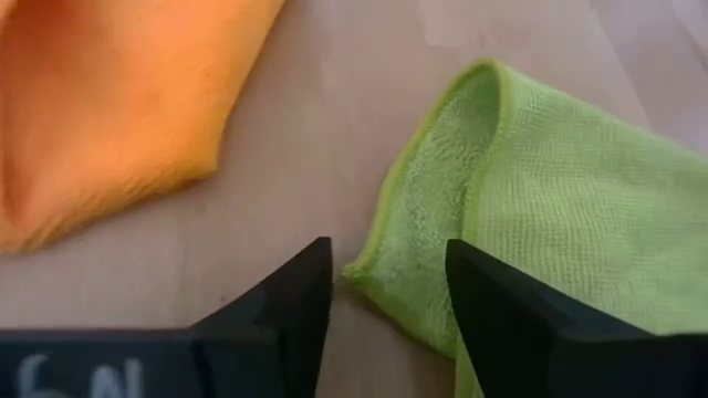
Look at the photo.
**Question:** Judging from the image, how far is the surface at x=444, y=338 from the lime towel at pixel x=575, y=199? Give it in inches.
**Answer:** That's roughly 2.6 inches.

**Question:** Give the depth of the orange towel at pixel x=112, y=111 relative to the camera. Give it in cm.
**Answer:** 10.3 centimetres or so.

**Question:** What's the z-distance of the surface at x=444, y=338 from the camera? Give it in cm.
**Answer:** Somewhere near 10.2 centimetres.

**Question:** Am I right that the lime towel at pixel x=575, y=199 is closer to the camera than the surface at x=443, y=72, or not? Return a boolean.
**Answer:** True

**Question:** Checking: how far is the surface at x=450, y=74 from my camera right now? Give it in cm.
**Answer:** The camera is 14.5 centimetres from the surface at x=450, y=74.

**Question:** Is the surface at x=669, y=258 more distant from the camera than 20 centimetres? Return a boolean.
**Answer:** False

